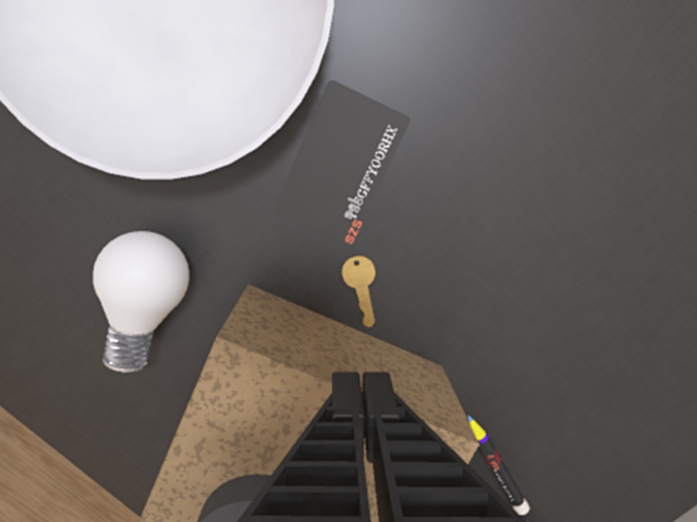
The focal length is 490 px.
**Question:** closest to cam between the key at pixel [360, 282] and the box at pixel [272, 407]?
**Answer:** box

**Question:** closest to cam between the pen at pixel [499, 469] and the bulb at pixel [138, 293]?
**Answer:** bulb

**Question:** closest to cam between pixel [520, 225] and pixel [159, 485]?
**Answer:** pixel [159, 485]

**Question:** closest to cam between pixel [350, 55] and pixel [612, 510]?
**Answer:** pixel [350, 55]

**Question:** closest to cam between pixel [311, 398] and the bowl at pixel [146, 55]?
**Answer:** pixel [311, 398]

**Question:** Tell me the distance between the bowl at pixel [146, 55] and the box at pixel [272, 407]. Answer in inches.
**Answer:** 8.2

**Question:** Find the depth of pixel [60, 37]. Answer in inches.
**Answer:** 10.5

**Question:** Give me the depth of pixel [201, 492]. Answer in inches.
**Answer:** 9.8

